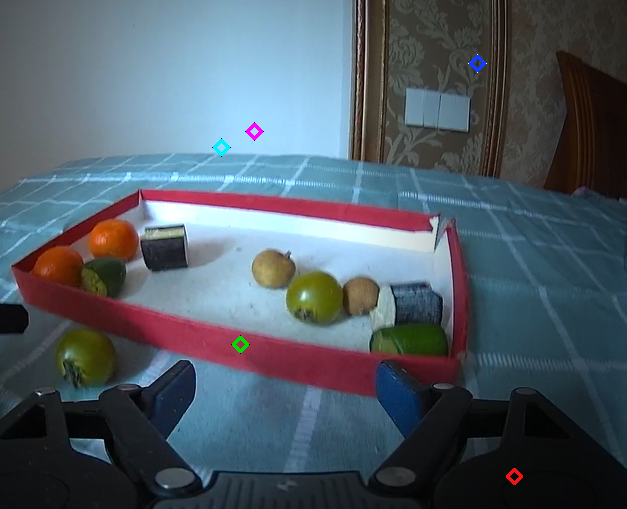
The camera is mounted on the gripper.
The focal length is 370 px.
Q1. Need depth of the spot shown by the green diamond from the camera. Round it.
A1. 18 cm

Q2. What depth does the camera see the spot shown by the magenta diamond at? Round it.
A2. 89 cm

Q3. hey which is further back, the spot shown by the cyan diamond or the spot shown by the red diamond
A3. The spot shown by the cyan diamond

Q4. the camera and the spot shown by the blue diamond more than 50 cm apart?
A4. Yep

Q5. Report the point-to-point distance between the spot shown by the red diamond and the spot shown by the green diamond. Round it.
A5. 15 cm

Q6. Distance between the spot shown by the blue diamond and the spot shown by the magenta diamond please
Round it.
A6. 59 cm

